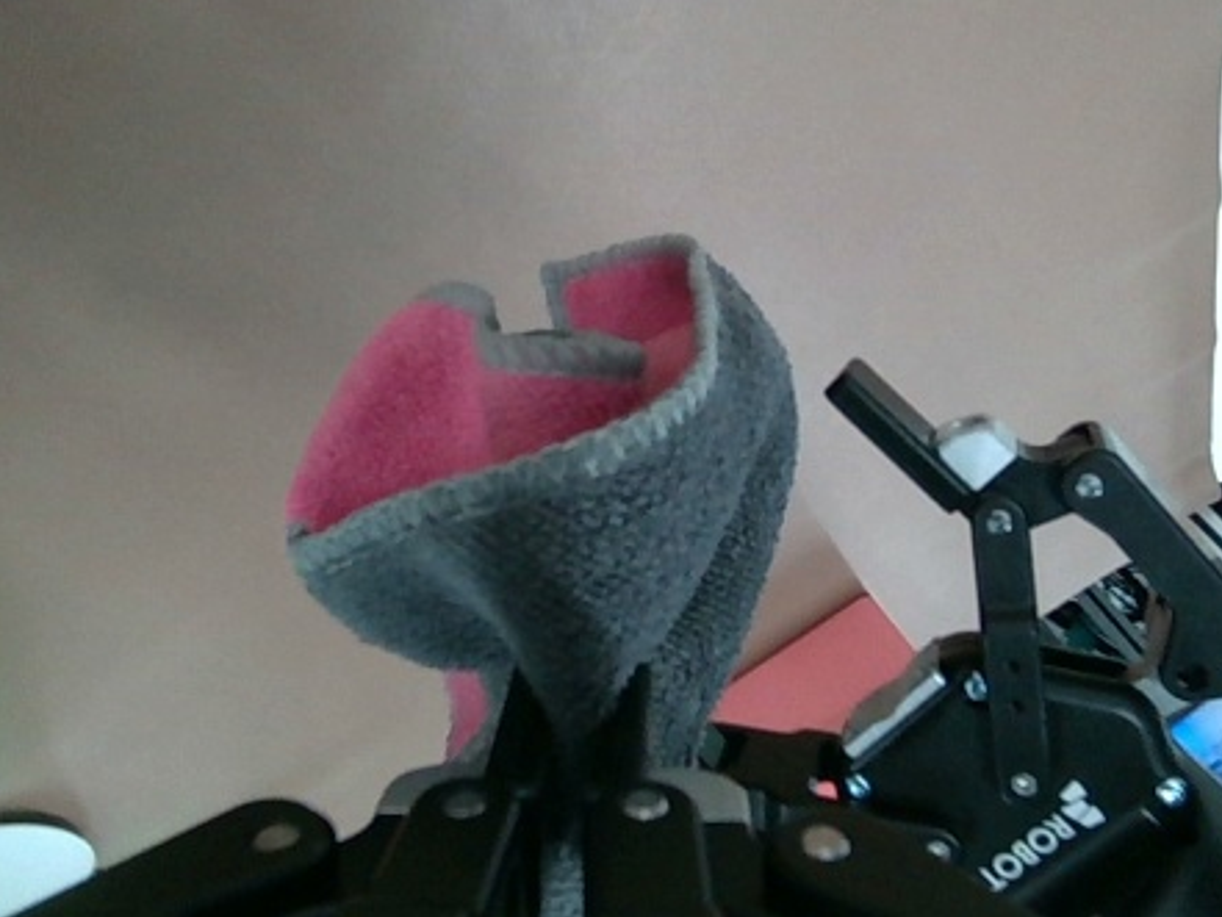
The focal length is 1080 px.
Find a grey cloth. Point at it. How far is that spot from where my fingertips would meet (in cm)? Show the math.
Where the fingertips would meet: at (581, 764), depth ≈ 16.4 cm
Grey cloth: at (599, 555), depth ≈ 13.8 cm
Forward = object depth - fingertip depth = 13.8 - 16.4 = -2.6 cm
Right of the fingertips ≈ 0.4 cm
Down from the fingertips ≈ -3.7 cm
Distance = sqrt(forward^2 + right^2 + down^2) = sqrt((-2.6)^2 + 0.4^2 + (-3.7)^2) = 4.5 cm
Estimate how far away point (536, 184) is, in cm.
55.0
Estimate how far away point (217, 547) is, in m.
0.62
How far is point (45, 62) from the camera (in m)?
0.42
